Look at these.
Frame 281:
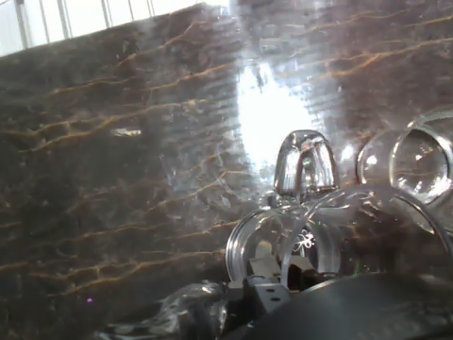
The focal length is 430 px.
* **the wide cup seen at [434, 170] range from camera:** 36.5 cm
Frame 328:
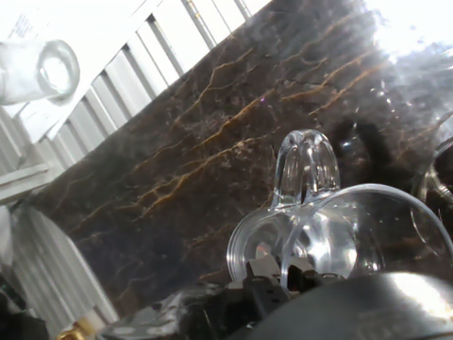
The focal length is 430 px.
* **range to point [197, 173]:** 45.2 cm
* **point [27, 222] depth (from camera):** 62.9 cm
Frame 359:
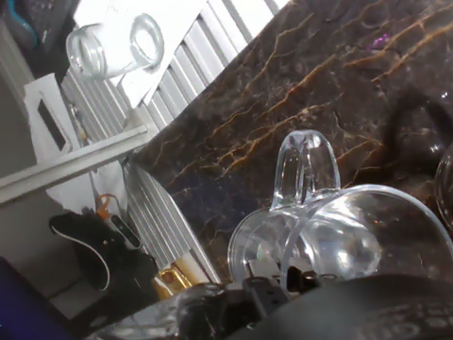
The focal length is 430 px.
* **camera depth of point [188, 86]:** 50.6 cm
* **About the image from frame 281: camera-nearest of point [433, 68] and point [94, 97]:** Point [433, 68]
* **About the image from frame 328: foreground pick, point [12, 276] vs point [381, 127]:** Point [381, 127]
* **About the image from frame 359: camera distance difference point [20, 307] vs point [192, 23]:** 41.1 cm
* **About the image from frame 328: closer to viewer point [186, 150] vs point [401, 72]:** Point [401, 72]
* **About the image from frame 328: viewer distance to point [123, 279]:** 55.1 cm
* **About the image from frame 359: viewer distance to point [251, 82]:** 43.9 cm
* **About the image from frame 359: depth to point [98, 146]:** 60.5 cm
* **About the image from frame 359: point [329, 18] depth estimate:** 35.6 cm
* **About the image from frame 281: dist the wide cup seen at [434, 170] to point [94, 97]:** 31.7 cm
